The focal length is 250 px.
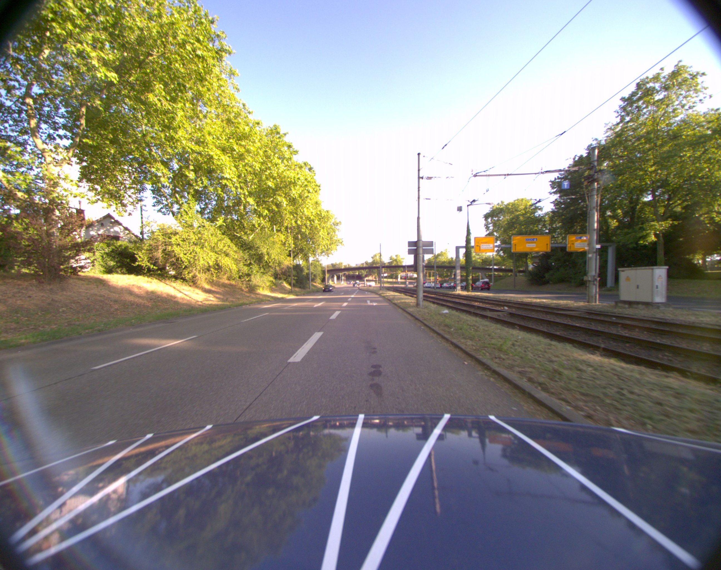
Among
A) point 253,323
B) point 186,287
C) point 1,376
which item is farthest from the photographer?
point 186,287

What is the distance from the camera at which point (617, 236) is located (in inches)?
1206

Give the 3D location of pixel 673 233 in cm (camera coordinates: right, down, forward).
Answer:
(3703, -641, 3005)

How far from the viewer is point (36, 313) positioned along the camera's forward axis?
9935 millimetres

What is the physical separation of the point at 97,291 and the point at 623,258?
2010 inches

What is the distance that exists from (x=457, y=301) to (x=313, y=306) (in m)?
11.0

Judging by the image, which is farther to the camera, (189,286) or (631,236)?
(631,236)

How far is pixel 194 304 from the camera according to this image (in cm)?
1744

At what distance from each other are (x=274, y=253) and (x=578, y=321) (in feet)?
92.7

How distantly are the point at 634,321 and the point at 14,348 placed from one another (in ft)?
64.1

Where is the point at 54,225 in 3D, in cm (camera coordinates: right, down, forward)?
(-1437, -292, 1182)

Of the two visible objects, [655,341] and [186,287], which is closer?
[655,341]

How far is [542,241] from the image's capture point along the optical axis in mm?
30652

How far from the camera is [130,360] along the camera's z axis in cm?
593

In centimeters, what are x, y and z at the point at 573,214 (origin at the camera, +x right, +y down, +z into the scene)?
(3041, -1049, 3634)

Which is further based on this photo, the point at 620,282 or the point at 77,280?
the point at 77,280

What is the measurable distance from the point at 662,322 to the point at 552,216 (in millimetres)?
46527

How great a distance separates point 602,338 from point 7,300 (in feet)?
67.8

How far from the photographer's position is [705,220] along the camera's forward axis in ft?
74.4

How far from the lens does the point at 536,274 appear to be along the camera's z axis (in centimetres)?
4531

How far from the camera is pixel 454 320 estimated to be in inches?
369

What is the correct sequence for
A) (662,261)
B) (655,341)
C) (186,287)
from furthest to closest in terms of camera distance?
(662,261), (186,287), (655,341)

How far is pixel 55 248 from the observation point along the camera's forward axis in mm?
11868
